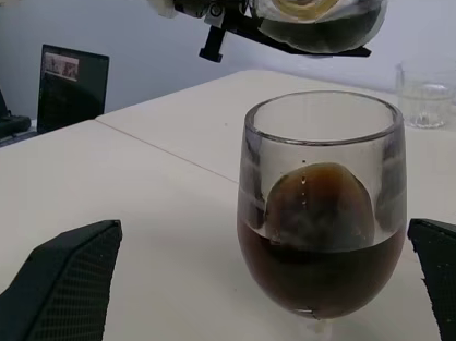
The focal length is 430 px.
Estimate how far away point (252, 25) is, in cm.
21.2
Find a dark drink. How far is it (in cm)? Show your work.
Pixel: (321, 273)
Endpoints: (247, 268), (391, 273)
Span in the image = √((391 − 247)² + (273 − 268)²) = 144 px
True span ≈ 6.0 cm
Depth = focal length × true span / span in the image = 430 × 6.0 / 144 = 17.9 cm
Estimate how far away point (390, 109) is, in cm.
16.8
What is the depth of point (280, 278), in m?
0.173
